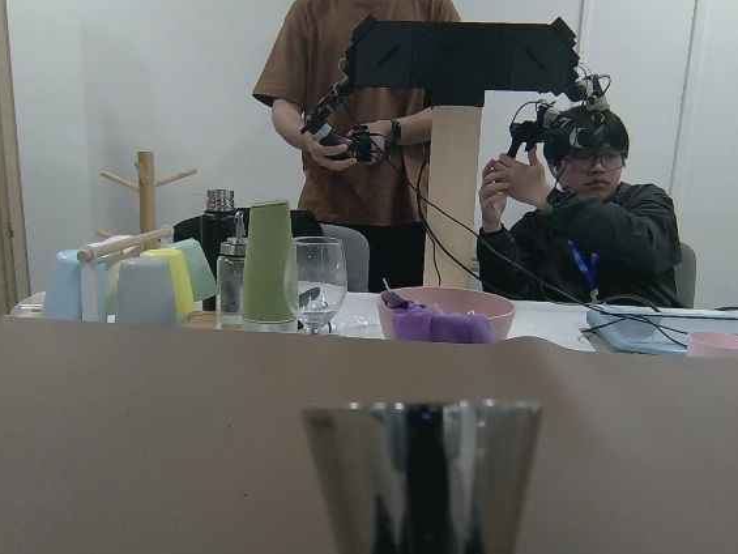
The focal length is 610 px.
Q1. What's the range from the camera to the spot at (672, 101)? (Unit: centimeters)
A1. 240.4 cm.

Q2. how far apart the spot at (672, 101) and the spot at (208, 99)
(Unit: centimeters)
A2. 185.0 cm.

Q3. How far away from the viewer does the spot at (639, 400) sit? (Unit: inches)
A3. 19.8 in.

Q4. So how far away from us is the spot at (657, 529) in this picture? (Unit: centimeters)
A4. 32.4 cm.

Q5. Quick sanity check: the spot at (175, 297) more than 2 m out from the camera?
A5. No.

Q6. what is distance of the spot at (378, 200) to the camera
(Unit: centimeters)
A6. 157.9 cm.

